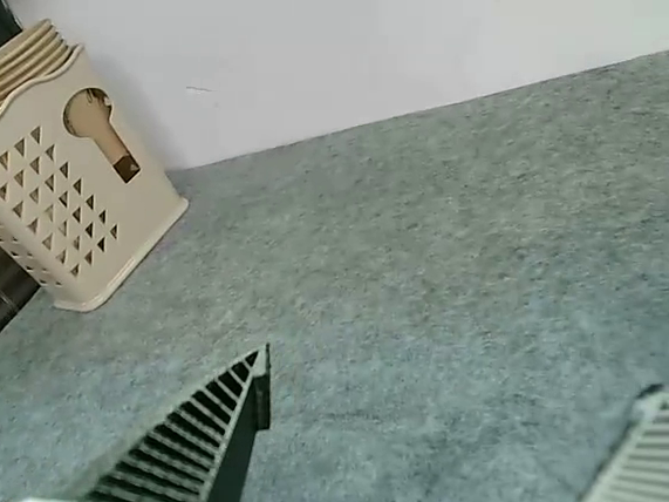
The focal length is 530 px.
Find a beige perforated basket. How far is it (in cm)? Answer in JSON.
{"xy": [49, 174], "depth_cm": 38.2}
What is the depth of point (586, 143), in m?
0.311
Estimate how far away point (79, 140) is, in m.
0.399
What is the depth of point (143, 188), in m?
0.447
